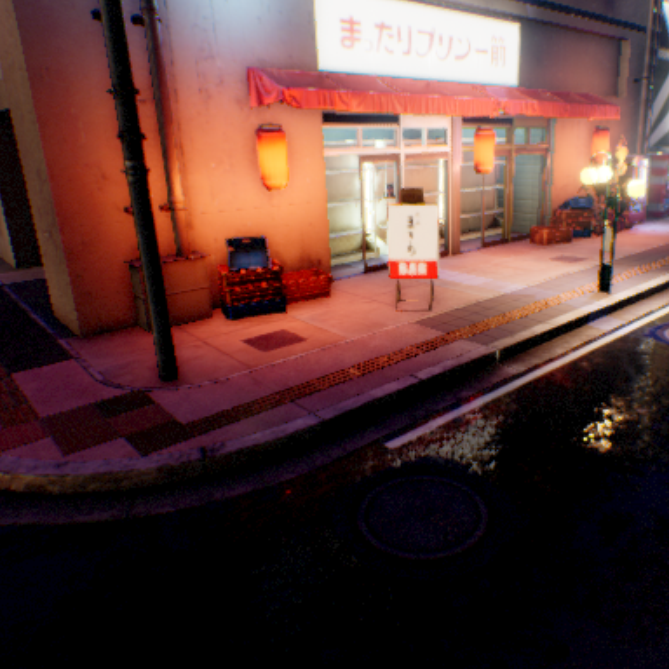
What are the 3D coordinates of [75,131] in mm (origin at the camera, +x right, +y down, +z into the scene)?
(-3403, -2742, 7952)

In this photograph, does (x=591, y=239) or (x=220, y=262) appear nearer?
(x=220, y=262)

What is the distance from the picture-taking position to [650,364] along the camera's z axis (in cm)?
680

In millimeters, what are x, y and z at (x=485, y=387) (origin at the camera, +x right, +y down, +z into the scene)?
(1826, 630, 6531)

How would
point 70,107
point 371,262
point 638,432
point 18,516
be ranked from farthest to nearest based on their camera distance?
point 371,262
point 70,107
point 638,432
point 18,516

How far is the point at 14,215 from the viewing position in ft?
44.3

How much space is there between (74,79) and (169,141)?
1330 mm

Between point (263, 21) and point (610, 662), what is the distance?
31.1ft

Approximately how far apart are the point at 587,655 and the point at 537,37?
1428cm

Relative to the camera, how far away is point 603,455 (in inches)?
196

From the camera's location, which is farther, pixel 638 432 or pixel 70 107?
pixel 70 107

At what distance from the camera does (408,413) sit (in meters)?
6.06

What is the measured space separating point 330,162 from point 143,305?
5808mm

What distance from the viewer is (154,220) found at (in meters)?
6.34

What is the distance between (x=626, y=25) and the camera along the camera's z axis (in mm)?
14943

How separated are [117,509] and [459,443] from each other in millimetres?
3037

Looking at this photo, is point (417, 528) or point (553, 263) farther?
point (553, 263)

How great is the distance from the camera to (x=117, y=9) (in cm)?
564

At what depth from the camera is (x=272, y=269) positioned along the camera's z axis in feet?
29.4

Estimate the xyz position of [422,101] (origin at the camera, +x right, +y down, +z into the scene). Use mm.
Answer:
(1645, -4306, 10008)

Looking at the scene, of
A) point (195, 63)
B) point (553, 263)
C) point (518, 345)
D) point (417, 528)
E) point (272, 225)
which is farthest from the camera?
point (553, 263)

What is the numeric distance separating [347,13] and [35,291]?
7904 mm

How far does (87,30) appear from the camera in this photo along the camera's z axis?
774cm
